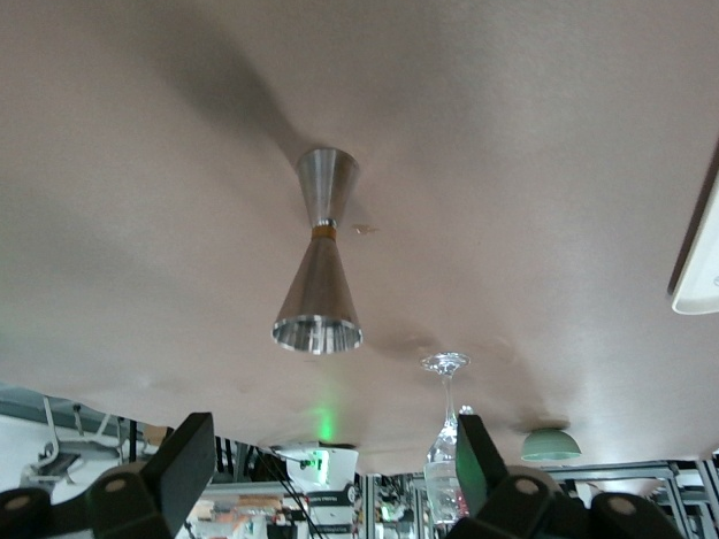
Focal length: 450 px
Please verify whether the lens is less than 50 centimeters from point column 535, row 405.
No
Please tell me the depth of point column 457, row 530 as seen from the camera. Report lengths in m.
0.085 meters
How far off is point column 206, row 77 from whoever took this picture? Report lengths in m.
0.230 meters
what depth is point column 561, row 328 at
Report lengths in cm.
50.9 centimeters
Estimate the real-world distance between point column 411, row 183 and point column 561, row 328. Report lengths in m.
0.315 meters
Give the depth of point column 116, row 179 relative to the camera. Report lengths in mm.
295 millimeters
